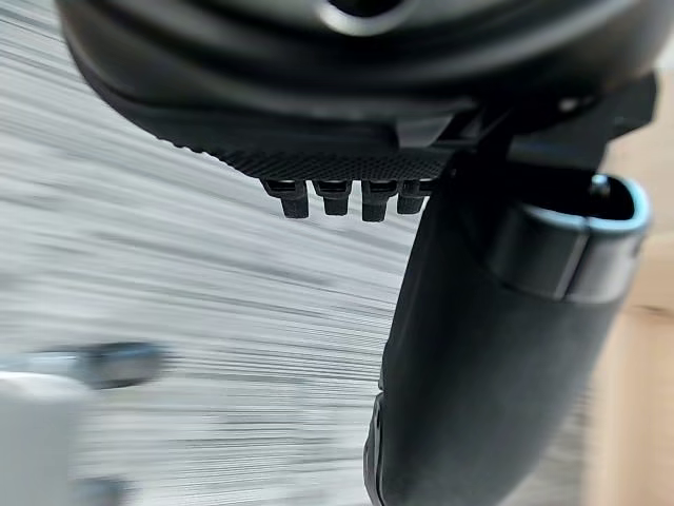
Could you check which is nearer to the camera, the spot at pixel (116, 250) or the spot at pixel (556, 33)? spot at pixel (556, 33)
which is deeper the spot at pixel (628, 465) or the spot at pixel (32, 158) spot at pixel (628, 465)
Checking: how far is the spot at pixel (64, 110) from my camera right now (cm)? 50.1
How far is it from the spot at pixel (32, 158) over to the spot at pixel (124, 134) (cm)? 13.5
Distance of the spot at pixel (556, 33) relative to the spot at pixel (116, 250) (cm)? 62.6
